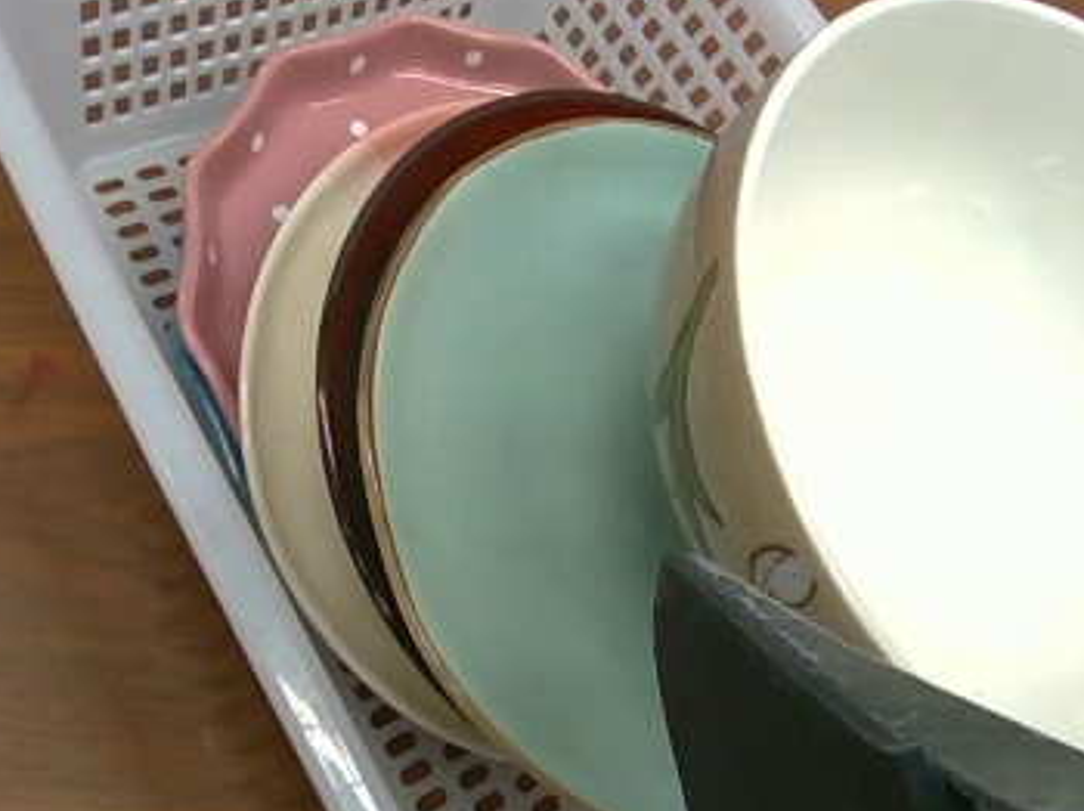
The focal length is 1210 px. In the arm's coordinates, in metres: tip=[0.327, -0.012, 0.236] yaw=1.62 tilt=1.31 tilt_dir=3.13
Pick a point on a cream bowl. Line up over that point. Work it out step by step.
Cream bowl: at (998, 372)
Going straight down, the gripper lands at: (140, 808)
Offset right in the picture: about 0.189 m
Offset up in the picture: about 0.088 m
Picture right, in the arm's axes = (cos(yaw), sin(yaw)) = (cos(1.62), sin(1.62)) = (-0.049, 0.999)
Picture up, in the arm's axes = (-sin(yaw), cos(yaw)) = (-0.999, -0.049)
Move = offset right * picture right + offset up * picture up = 0.189 * (-0.049, 0.999) + 0.088 * (-0.999, -0.049) = (-0.097, 0.184) m
Target = tip + move = (0.327, -0.012) + (-0.097, 0.184) = (0.230, 0.172) m
Distance to move = sqrt((-0.097)^2 + 0.184^2) = 0.208 m
Lined up before moving (within 0.02 m)? 0.208 >= 0.02, so no
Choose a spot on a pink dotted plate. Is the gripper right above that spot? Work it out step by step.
Pink dotted plate: at (329, 94)
Going straight down, the gripper lands at: (140, 808)
Offset right in the picture: about 0.041 m
Offset up in the picture: about 0.220 m
Picture right, in the arm's axes = (cos(yaw), sin(yaw)) = (cos(1.62), sin(1.62)) = (-0.049, 0.999)
Picture up, in the arm's axes = (-sin(yaw), cos(yaw)) = (-0.999, -0.049)
Move = offset right * picture right + offset up * picture up = 0.041 * (-0.049, 0.999) + 0.220 * (-0.999, -0.049) = (-0.222, 0.030) m
Target = tip + move = (0.327, -0.012) + (-0.222, 0.030) = (0.105, 0.018) m
Distance to move = sqrt((-0.222)^2 + 0.030^2) = 0.224 m
Lined up (within 0.02 m)? 0.224 >= 0.02, so no
